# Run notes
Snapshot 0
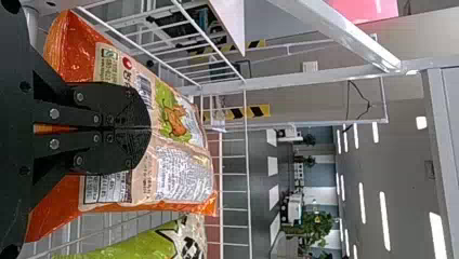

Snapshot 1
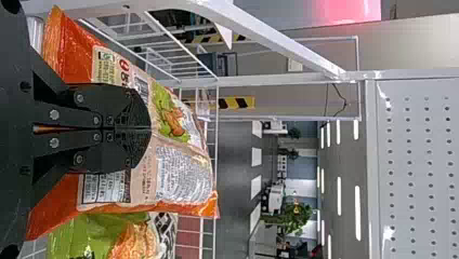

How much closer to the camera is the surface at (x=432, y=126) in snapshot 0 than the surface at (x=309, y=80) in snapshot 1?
0.10 m.

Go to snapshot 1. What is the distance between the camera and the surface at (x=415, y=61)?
About 1.79 m.

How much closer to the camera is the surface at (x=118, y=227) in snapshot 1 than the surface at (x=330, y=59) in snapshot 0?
1.65 m.

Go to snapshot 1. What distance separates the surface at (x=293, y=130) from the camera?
About 10.27 m.

